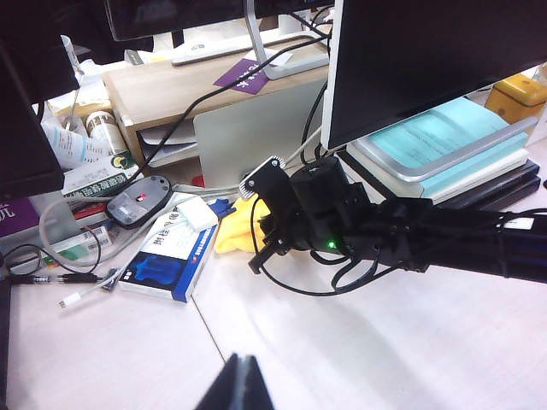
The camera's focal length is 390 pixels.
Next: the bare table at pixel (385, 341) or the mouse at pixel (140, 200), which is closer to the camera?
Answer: bare table
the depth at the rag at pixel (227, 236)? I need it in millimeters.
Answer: 588
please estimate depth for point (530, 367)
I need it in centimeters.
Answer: 47.0
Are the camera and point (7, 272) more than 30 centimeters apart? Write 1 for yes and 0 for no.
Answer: 1
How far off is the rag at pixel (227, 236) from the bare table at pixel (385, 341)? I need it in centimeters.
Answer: 26.4
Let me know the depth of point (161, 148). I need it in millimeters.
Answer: 648
